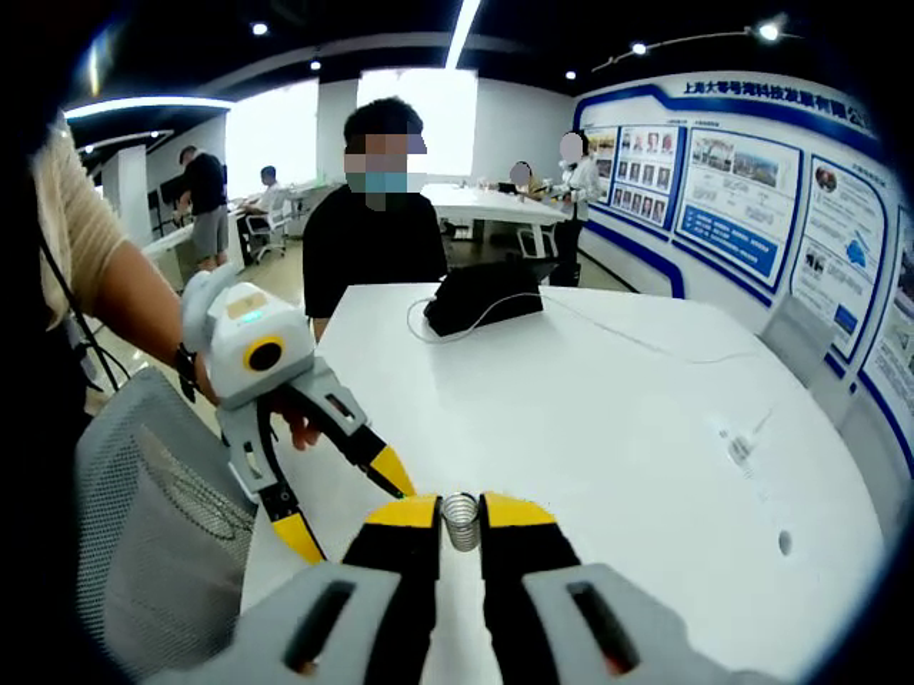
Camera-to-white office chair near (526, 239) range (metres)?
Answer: 2.077 metres
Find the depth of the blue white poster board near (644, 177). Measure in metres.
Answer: 2.258 metres
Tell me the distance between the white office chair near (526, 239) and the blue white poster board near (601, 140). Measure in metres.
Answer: 2.386 metres
